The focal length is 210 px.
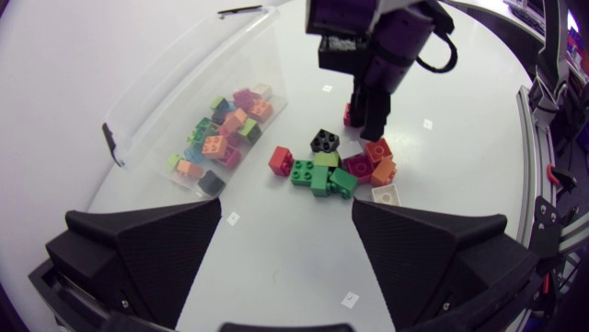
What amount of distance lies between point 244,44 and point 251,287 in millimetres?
305

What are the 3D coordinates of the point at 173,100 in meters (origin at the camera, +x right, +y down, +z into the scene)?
(-0.110, -0.049, 0.180)

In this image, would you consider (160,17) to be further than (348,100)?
Yes

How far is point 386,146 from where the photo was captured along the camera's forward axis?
10.35 inches

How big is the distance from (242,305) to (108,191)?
0.497 metres

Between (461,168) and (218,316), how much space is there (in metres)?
0.414

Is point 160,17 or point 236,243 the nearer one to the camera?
point 236,243

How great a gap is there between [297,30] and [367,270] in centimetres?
59.8

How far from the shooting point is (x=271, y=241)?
10.28 inches

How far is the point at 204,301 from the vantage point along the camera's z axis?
0.759 ft

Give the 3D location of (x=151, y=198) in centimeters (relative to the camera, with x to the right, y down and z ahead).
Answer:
(-27.7, 9.9, 35.9)

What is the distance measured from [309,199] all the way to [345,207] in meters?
0.050

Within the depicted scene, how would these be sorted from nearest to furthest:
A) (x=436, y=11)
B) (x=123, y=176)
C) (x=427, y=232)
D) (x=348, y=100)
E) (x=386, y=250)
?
(x=427, y=232), (x=386, y=250), (x=436, y=11), (x=348, y=100), (x=123, y=176)

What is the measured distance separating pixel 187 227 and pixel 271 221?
0.713 ft

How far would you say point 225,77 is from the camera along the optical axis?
231 mm

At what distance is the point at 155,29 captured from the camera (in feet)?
1.459

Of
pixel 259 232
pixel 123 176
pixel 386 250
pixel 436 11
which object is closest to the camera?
pixel 386 250

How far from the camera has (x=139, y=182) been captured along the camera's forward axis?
15.61 inches

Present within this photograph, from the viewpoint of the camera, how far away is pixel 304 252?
0.243 m

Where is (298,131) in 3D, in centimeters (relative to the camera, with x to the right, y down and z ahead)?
(2.1, -3.1, 34.3)

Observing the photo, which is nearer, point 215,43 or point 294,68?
point 215,43

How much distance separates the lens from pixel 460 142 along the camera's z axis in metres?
0.248

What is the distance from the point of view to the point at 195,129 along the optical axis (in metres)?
0.228
